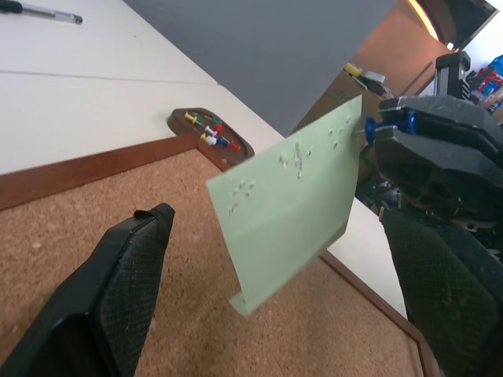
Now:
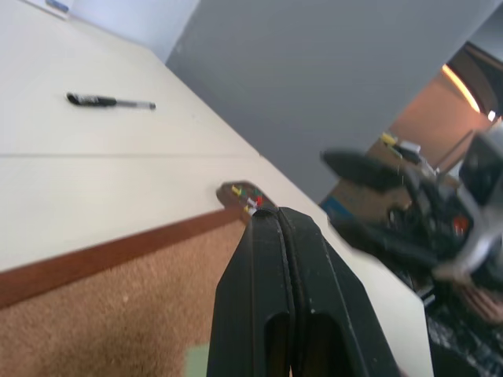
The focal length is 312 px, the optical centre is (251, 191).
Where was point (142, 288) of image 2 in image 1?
[63, 230]
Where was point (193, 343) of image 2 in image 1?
hidden
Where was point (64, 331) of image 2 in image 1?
out of view
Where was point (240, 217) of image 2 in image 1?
[197, 147]
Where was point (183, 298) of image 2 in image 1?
hidden
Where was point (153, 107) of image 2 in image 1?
[79, 20]
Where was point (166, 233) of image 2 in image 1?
[97, 163]
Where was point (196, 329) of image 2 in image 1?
hidden
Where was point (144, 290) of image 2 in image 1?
[66, 232]
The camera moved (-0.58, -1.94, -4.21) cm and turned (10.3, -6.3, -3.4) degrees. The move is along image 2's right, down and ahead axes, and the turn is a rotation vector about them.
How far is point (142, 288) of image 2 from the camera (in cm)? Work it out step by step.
Match in image 1: (63, 230)
Lens distortion: small
With the camera's turn undone = (63, 230) rotated by (-10.3, 6.3, 3.4) degrees = (98, 275)
Parallax in x = 98 - 142 = -44 px
Pixels from centre = 98 - 251 = -153 px
Depth = (focal length · move right - pixels from centre · move ahead) / parallax = (312 · (-0.58) - (-153) · (-4.21)) / (-44) = (-180.96 - 644.13) / (-44) = -825.09 / (-44) = 18.8 cm
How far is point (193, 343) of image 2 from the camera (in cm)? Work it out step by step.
Match in image 1: hidden, so can't triangulate
Depth ≈ 17.6 cm
